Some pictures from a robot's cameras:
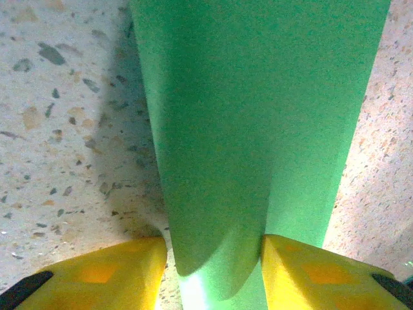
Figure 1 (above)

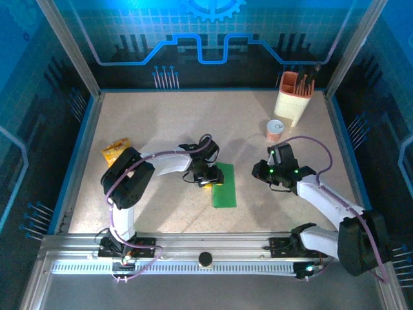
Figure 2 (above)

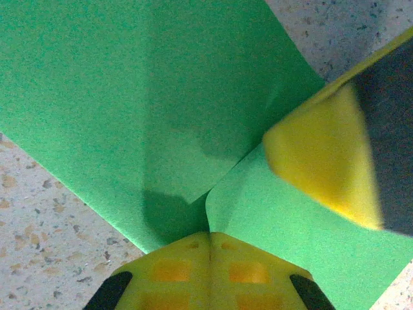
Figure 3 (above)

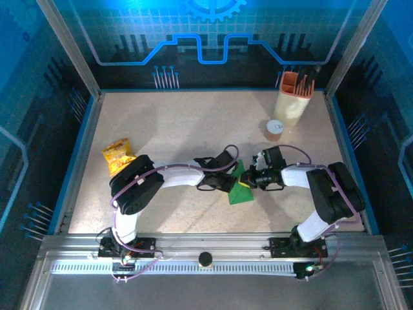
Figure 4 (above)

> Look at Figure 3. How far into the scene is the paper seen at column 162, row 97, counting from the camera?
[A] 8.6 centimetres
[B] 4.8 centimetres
[A] 8.6 centimetres
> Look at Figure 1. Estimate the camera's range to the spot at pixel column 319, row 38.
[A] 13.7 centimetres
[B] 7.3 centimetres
[B] 7.3 centimetres
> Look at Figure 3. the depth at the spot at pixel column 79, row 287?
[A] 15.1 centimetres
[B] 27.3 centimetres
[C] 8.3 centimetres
[C] 8.3 centimetres
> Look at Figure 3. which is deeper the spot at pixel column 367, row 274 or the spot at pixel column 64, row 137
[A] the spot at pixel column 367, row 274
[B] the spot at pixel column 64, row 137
[A] the spot at pixel column 367, row 274
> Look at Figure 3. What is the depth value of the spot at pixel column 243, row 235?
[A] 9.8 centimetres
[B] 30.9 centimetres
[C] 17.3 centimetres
[A] 9.8 centimetres
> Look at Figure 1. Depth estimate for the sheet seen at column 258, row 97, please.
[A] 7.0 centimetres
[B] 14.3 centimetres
[A] 7.0 centimetres
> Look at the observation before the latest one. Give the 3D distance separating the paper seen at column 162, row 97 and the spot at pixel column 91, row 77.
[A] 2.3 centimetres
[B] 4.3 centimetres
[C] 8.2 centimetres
[A] 2.3 centimetres
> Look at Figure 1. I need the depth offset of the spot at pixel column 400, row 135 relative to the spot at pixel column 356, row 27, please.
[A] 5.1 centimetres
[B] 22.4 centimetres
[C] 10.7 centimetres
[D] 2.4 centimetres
[A] 5.1 centimetres
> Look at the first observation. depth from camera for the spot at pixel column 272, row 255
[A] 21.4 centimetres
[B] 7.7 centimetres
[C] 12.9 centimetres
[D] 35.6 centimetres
[B] 7.7 centimetres
